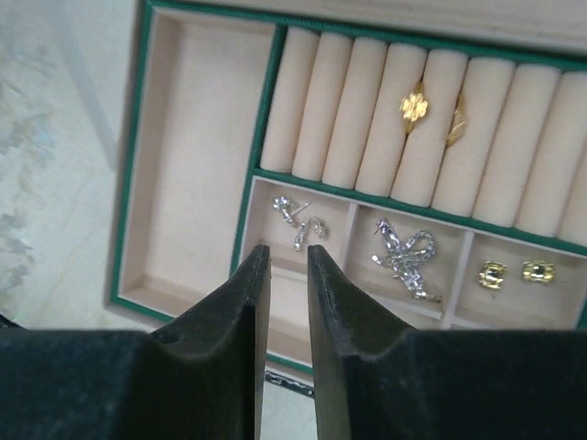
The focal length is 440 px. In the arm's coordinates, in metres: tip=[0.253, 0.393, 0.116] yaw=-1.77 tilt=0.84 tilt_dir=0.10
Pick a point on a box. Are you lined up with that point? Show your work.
Box: pixel (582, 23)
Going straight down, the gripper lands at: (330, 228)
Gap right in the image ≈ 0.095 m
Gap up in the image ≈ 0.080 m
Image right, in the arm's axes = (cos(yaw), sin(yaw)) = (cos(-1.77), sin(-1.77)) = (-0.198, -0.980)
Image up, in the arm's axes = (-sin(yaw), cos(yaw)) = (0.980, -0.198)
Move = gap right × image right + gap up × image up = 0.095 × (-0.198, -0.980) + 0.080 × (0.980, -0.198) = (0.060, -0.109) m
Goal = tip + move = (0.253, 0.393) + (0.060, -0.109) = (0.313, 0.284) m
Length of the move = √(0.060² + (-0.109)²) = 0.124 m
Lined up (within 0.02 m)? 0.124 ≥ 0.02, so no
